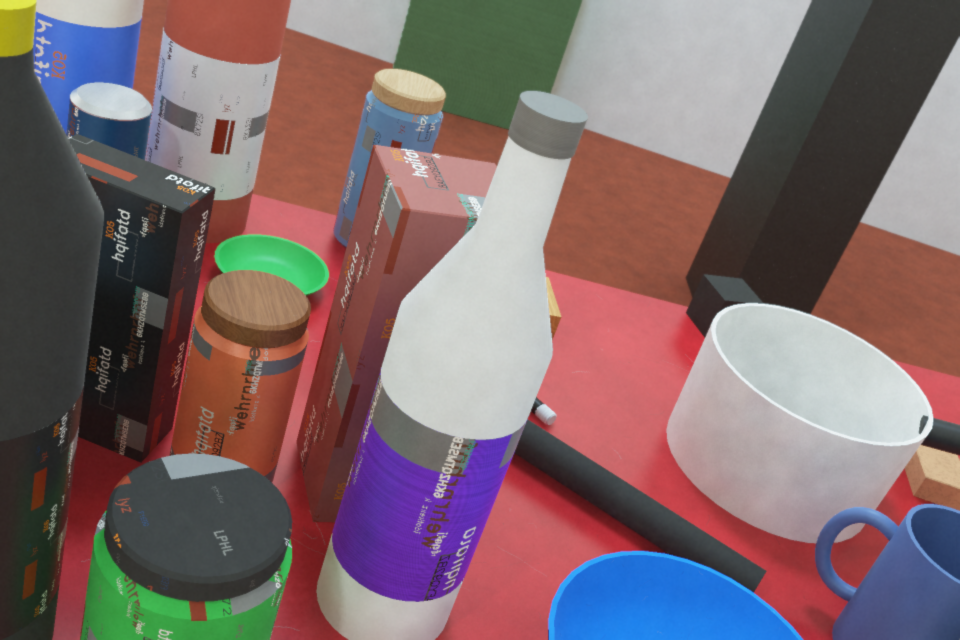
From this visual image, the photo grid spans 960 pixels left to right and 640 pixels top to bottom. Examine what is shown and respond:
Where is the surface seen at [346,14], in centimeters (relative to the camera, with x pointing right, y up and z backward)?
(-49.4, 113.0, -391.0)

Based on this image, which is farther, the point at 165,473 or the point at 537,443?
the point at 537,443

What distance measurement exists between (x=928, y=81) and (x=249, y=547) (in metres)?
2.395

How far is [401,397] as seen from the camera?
0.490 metres

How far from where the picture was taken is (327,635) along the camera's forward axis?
0.561 m

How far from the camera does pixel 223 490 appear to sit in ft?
1.571

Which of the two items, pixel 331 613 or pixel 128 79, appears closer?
pixel 331 613

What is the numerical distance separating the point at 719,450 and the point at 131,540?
442 mm

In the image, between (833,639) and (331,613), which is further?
(833,639)

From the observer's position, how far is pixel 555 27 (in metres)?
3.547

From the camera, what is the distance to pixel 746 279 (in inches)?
107.51

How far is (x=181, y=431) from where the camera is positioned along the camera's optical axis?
0.598m

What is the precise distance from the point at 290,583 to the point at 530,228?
257 millimetres

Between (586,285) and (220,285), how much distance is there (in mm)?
482

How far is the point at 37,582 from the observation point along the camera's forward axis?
18.02 inches

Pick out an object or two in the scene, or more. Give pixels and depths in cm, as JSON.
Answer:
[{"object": "pot", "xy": [783, 449], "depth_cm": 71.8}, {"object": "bowl", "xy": [274, 260], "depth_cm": 85.6}]

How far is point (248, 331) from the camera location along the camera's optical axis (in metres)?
0.551

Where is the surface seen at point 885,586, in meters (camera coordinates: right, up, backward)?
(0.243, -0.160, -0.634)
